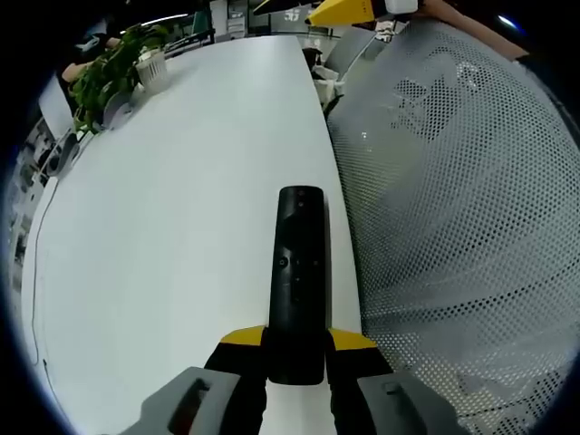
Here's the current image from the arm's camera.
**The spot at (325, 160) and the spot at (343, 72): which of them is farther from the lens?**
the spot at (343, 72)

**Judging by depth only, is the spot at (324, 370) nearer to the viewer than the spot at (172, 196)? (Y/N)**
Y

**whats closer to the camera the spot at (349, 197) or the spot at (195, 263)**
the spot at (195, 263)

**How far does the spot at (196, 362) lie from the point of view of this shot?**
0.109 meters

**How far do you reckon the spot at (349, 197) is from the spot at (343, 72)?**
0.856 meters

